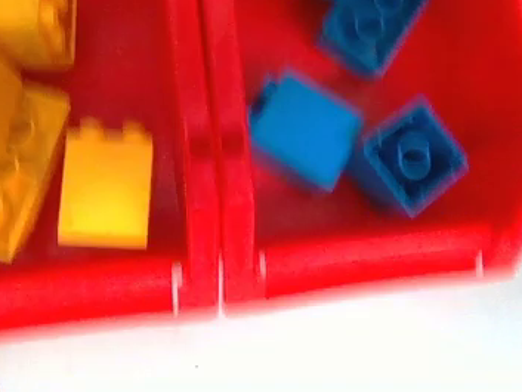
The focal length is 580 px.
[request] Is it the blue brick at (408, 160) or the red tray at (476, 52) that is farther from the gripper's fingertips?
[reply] the red tray
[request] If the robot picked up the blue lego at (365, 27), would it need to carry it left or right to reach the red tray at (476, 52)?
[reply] right
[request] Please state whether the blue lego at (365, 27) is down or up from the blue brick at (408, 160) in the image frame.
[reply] up
